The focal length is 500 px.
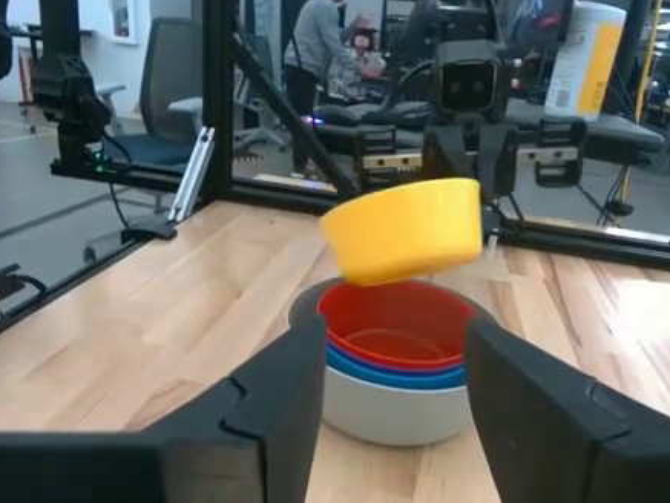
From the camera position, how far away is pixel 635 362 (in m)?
0.441

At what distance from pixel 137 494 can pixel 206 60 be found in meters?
0.743

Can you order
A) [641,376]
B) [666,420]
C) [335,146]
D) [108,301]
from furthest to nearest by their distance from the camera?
[335,146]
[108,301]
[641,376]
[666,420]

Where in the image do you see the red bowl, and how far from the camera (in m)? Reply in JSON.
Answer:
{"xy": [393, 322], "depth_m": 0.392}

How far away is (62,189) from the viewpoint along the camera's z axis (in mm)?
3253

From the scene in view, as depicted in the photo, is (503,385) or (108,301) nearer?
(503,385)

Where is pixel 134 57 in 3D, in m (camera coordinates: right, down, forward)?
(-1.745, -1.692, 4.390)

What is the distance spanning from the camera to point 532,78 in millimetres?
1050

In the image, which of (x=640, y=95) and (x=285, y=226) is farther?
(x=640, y=95)

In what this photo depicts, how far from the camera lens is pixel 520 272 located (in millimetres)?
610

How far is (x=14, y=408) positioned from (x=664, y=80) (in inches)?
208.12

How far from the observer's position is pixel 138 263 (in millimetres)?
542

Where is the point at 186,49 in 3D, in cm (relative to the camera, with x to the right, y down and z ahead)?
(-70.6, -96.2, 239.4)

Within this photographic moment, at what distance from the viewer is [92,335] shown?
1.351ft

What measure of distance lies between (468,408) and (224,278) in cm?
30.8

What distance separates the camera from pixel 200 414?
0.064 m

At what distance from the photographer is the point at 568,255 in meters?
0.683

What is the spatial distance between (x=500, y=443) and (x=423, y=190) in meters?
0.227
